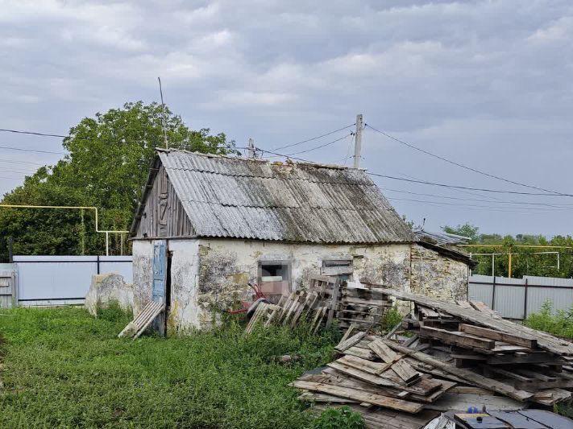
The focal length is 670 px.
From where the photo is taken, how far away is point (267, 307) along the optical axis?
13657 millimetres

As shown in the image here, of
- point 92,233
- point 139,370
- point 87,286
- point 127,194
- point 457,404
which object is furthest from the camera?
point 127,194

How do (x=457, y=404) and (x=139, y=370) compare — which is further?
(x=139, y=370)

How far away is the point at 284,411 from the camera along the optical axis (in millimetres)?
8623

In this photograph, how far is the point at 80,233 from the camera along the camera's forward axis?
90.0ft

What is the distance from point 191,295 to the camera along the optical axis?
14156 millimetres

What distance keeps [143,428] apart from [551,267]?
66.6 ft

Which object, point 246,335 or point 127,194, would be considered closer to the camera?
point 246,335

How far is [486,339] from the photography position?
879 cm

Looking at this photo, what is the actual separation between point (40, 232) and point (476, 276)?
1702 centimetres

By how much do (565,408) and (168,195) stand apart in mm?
10160

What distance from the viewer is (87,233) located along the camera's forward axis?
92.7ft

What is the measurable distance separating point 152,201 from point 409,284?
267 inches

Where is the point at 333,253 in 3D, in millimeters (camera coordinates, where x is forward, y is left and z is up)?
(15784, -1110, -935)

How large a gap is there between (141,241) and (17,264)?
5.17m

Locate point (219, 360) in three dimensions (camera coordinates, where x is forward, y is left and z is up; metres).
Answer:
(11.31, 1.12, -2.45)

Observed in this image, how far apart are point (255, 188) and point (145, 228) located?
313 cm

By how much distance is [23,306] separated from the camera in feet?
65.0

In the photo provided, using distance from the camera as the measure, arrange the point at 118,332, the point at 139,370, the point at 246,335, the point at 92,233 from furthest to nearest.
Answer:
the point at 92,233, the point at 118,332, the point at 246,335, the point at 139,370

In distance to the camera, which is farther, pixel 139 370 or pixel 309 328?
pixel 309 328

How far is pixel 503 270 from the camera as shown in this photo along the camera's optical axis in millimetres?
27237

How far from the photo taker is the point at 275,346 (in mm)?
11925

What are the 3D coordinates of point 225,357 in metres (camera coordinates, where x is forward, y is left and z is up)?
(11.52, 1.04, -2.46)
